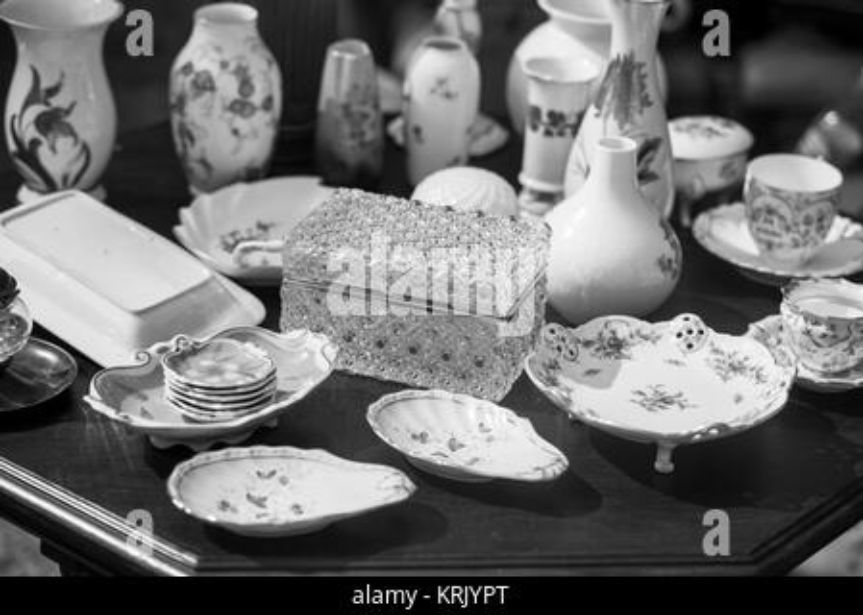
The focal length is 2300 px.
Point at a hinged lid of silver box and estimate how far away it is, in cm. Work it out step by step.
Pixel: (418, 254)
Opposite edges: (285, 241), (544, 268)
Span in pixels = √((544 - 285)² + (268 - 241)²) = 260 px
Actual span ≈ 16.5 cm
Depth = focal length · actual span / span in pixels = 2300 · 16.5 / 260 = 146.0 cm
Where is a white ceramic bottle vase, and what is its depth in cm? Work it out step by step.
Pixel: (610, 243)
Opposite edges: (608, 314), (616, 137)
Span in pixels = √((616 - 608)² + (314 - 137)²) = 177 px
Actual span ≈ 11.6 cm
Depth = focal length · actual span / span in pixels = 2300 · 11.6 / 177 = 150.7 cm
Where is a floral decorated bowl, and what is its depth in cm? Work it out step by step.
Pixel: (660, 379)
Opposite edges: (525, 366), (787, 394)
Span in pixels = √((787 - 525)² + (394 - 366)²) = 263 px
Actual span ≈ 16.5 cm
Depth = focal length · actual span / span in pixels = 2300 · 16.5 / 263 = 144.3 cm
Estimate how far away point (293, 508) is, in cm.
131.8
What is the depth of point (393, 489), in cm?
131.6
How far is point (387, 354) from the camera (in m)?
1.463
